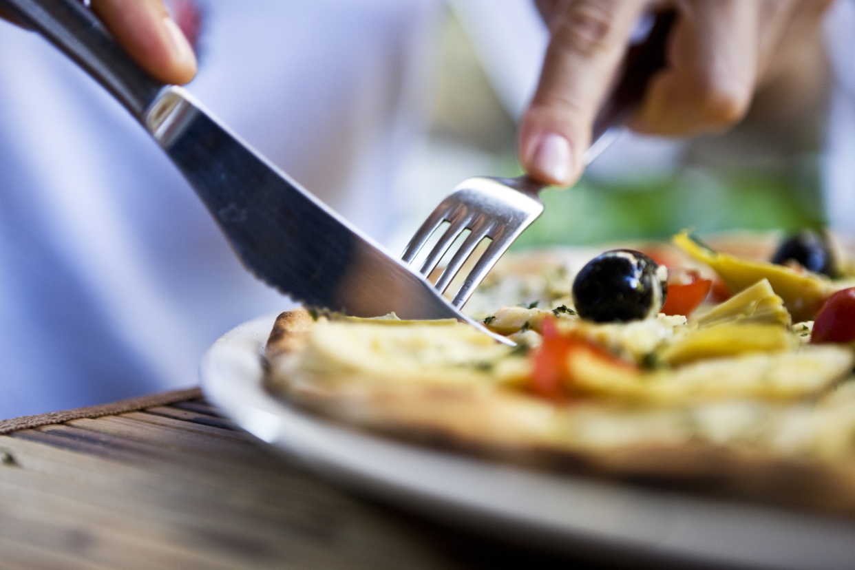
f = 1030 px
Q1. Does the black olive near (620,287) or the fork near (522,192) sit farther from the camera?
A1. The fork

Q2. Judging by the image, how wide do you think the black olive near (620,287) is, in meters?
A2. 0.022 meters

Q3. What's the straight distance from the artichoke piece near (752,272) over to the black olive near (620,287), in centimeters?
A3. 6.7 centimeters

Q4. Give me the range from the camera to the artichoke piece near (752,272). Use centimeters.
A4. 29.1 centimeters

